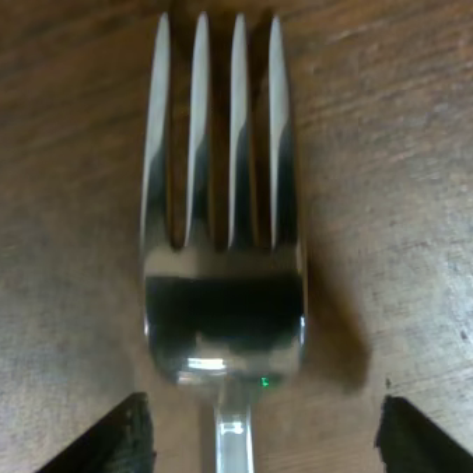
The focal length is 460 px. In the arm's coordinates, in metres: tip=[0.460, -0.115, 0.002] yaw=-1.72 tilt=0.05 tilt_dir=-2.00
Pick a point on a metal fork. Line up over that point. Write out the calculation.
Metal fork: pixel (226, 301)
Going straight down, the gripper lands at: (262, 386)
Offset right in the picture ≈ -0.007 m
Offset up in the picture ≈ 0.033 m
Picture right, in the arm's axes = (cos(yaw), sin(yaw)) = (cos(-1.72), sin(-1.72)) = (-0.149, -0.989)
Picture up, in the arm's axes = (-sin(yaw), cos(yaw)) = (0.989, -0.149)
Move = offset right × picture right + offset up × picture up = -0.007 × (-0.149, -0.989) + 0.033 × (0.989, -0.149) = (0.034, 0.002) m
New position = tip + move = (0.460, -0.115) + (0.034, 0.002) = (0.494, -0.113) m
Distance to move = √(0.034² + 0.002²) = 0.034 m
Lined up to begin with (within 0.02 m)? 0.034 ≥ 0.02, so no
